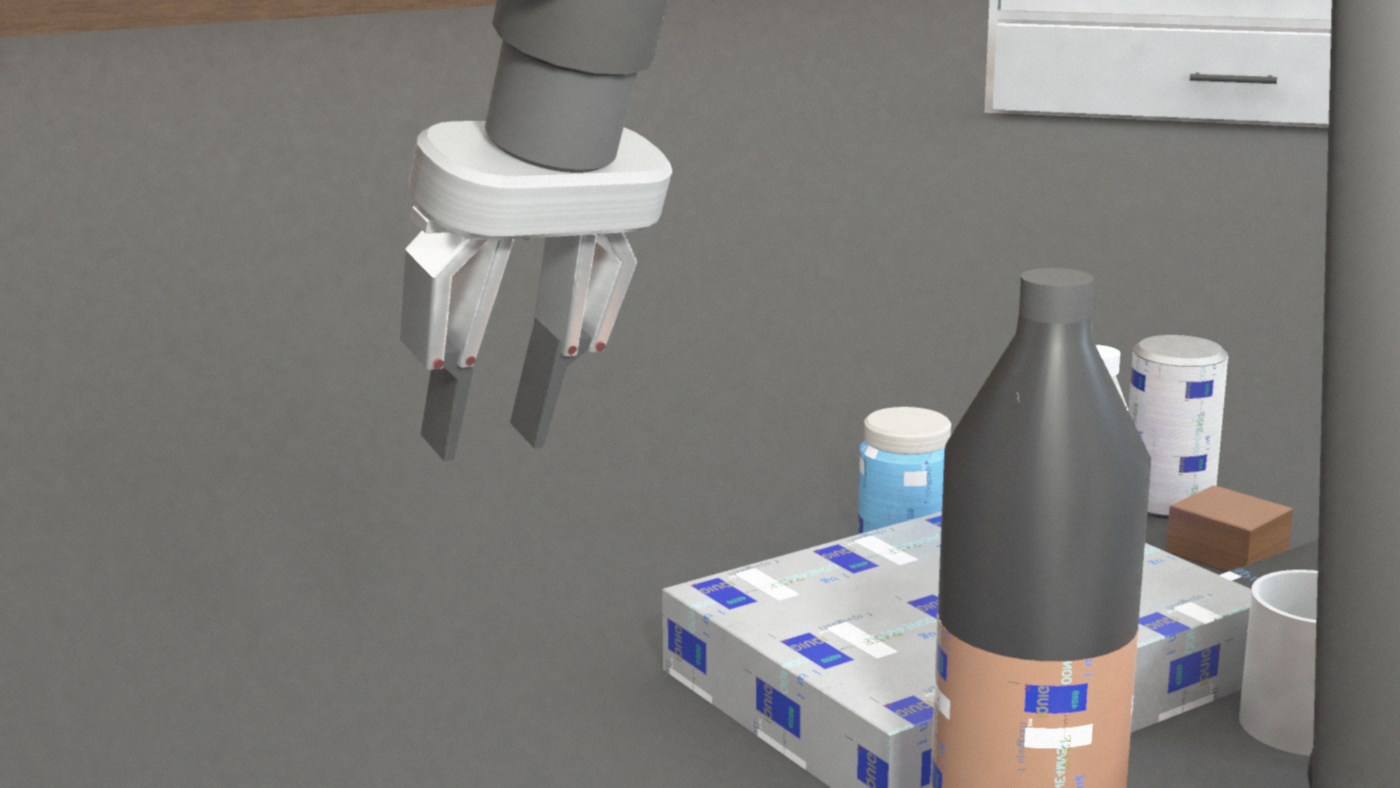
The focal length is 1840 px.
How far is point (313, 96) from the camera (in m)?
3.147
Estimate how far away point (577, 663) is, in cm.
111.8
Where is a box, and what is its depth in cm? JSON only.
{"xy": [1227, 528], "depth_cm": 123.3}
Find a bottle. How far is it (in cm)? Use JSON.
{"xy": [1040, 561], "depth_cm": 76.3}
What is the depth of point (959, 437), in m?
0.786
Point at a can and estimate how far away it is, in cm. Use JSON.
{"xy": [1178, 414], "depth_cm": 130.2}
